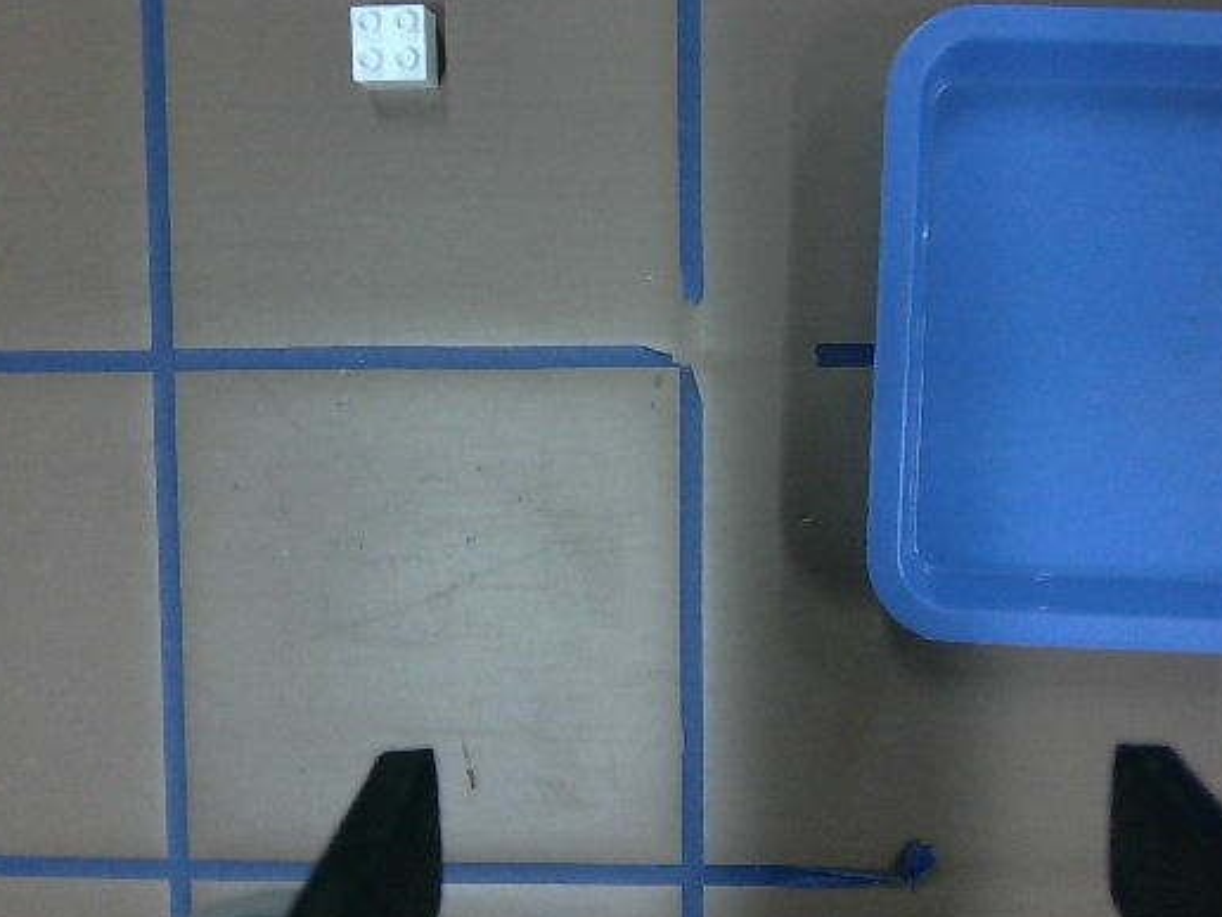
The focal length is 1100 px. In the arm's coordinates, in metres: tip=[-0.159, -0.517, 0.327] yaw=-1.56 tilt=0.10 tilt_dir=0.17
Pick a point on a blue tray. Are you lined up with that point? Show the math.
Blue tray: pixel (1159, 366)
Going straight down, the gripper lands at: (742, 482)
Offset right in the image ≈ 0.185 m
Offset up in the image ≈ 0.048 m
Image right, in the arm's axes = (cos(yaw), sin(yaw)) = (cos(-1.56), sin(-1.56)) = (0.011, -1.000)
Image up, in the arm's axes = (-sin(yaw), cos(yaw)) = (1.000, 0.011)
Move = offset right × image right + offset up × image up = 0.185 × (0.011, -1.000) + 0.048 × (1.000, 0.011) = (0.050, -0.184) m
Goal = tip + move = (-0.159, -0.517) + (0.050, -0.184) = (-0.109, -0.701) m
Length of the move = √(0.050² + (-0.184)²) = 0.191 m
Lined up (within 0.02 m)? 0.191 ≥ 0.02, so no
